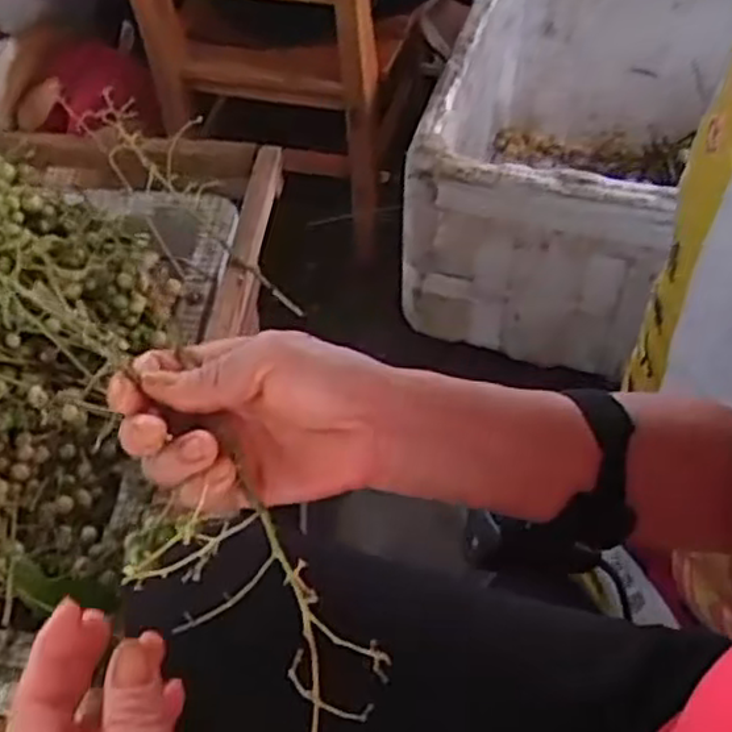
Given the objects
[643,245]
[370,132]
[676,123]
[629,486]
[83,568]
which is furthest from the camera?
[676,123]

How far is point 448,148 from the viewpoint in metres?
0.899

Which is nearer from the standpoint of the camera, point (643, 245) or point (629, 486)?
point (629, 486)

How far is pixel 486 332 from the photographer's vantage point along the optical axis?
42.92 inches

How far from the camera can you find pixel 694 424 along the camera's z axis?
0.419 m

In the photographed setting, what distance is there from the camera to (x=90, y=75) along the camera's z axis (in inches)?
53.25

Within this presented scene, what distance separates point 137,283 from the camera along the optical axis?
724mm

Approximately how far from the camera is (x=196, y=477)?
347 mm

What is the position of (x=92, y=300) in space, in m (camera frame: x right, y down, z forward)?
(-0.221, -0.053, 0.706)

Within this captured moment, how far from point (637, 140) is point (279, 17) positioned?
0.557m

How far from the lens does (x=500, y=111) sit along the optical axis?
1.229m

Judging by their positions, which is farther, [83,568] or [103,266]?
[103,266]

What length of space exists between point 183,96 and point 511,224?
47.7 cm

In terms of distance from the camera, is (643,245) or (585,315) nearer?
(643,245)

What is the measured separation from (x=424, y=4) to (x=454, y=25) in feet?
0.355

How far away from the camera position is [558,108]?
122.3cm

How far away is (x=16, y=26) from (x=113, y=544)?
100.9 centimetres

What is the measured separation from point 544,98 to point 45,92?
0.721m

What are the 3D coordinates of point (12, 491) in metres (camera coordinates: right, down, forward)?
(-0.255, 0.090, 0.630)

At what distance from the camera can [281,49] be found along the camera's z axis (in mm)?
1068

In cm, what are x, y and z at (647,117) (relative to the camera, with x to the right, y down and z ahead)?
(39.3, -34.7, 122.0)

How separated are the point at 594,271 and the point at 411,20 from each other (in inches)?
18.32

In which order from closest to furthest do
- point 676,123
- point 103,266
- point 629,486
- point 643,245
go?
1. point 629,486
2. point 103,266
3. point 643,245
4. point 676,123
